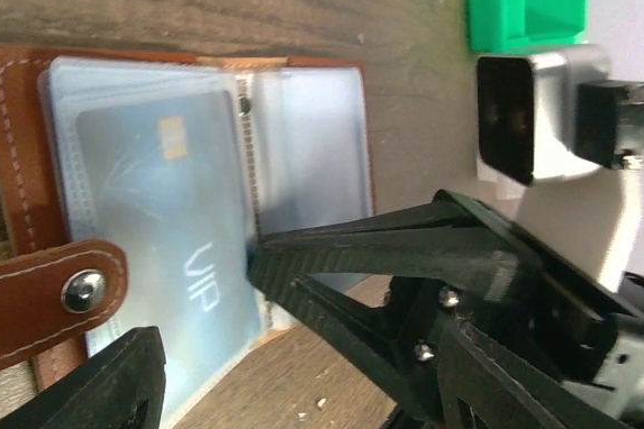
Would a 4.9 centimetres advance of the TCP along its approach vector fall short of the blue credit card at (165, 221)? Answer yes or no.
no
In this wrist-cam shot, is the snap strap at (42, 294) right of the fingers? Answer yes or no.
no
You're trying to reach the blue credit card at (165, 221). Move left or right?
Looks like left.
